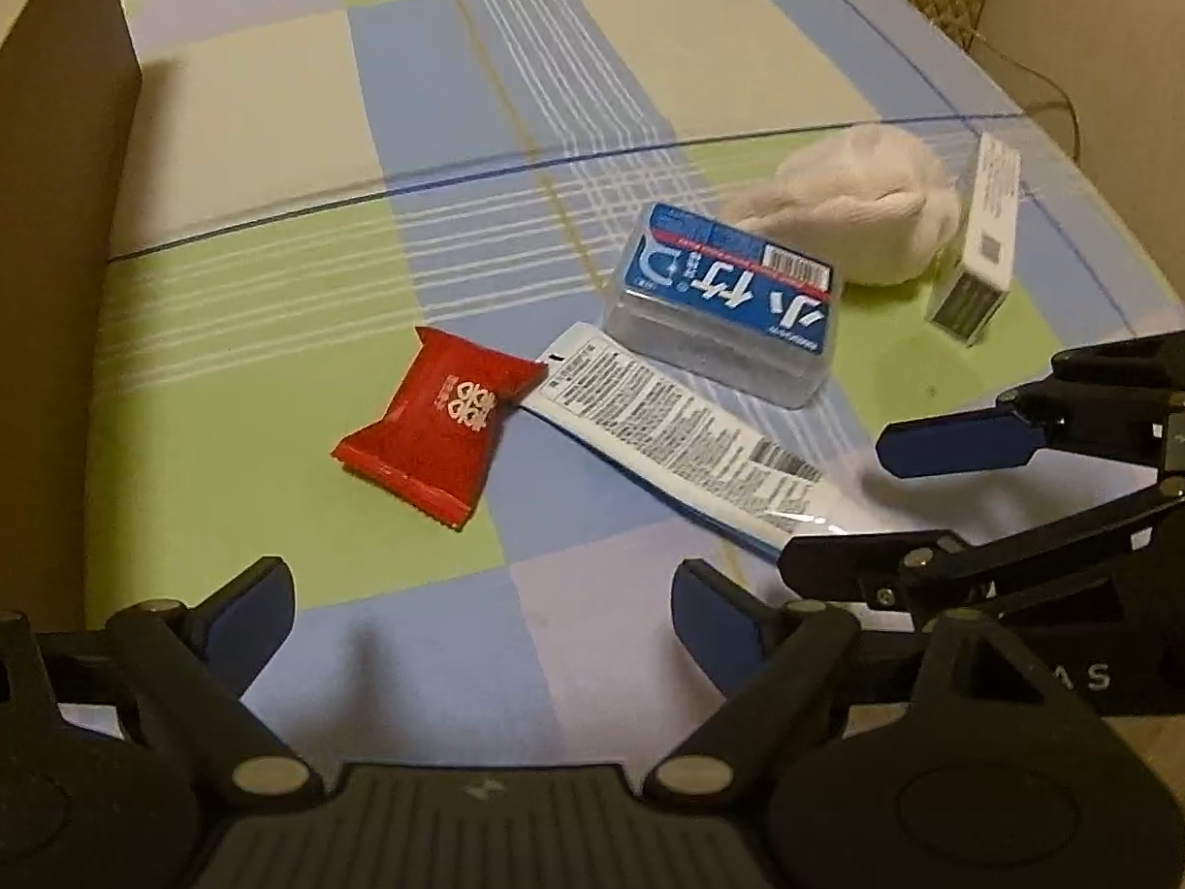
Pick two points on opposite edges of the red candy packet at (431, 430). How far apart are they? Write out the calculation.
Actual span ≈ 5.7 cm
Opposite edges: (395, 496), (479, 345)
Span in pixels = sqrt((479 - 395)^2 + (496 - 345)^2) = 173 px
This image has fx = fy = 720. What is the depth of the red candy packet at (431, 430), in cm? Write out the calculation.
Depth = focal length * actual span / span in pixels = 720 * 5.7 / 173 = 23.7 cm
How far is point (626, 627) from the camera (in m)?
0.211
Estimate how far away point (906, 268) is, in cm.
26.5
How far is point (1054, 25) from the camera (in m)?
0.667
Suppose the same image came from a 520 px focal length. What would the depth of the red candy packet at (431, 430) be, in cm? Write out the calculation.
Depth = focal length * actual span / span in pixels = 520 * 5.7 / 173 = 17.1 cm
